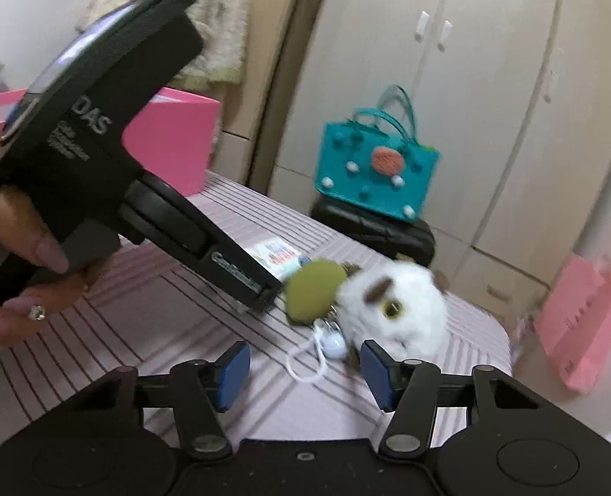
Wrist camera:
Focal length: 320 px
Q1. Tell me how far into the scene pixel (200, 148) sits, measured from the camera. Reply in plain English.
A1. Relative to the camera, pixel (200, 148) sits at a depth of 333 millimeters.

Q2. Which sits closer to the camera, pixel (142, 355) or pixel (198, 59), in this frame? Reply in plain English.
A2. Between pixel (142, 355) and pixel (198, 59), the one more in the foreground is pixel (142, 355).

Q3. Given pixel (118, 405) and pixel (242, 36), return the one closer to the camera. Reply in plain English.
A3. Of pixel (118, 405) and pixel (242, 36), nearest the camera position is pixel (118, 405).

Q4. From this vantage point, how far off is pixel (463, 226)? Reply in plain English.
A4. From the viewpoint of this photo, pixel (463, 226) is 953 millimeters away.

Q5. How far is pixel (200, 148) from pixel (198, 59)? Reply in plain English.
A5. Pixel (200, 148) and pixel (198, 59) sit about 814 millimeters from each other.

Q6. Tell me how far into the scene pixel (250, 49) sits, measured from the camera. Reply in plain English.
A6. Pixel (250, 49) has a depth from the camera of 1051 millimeters.

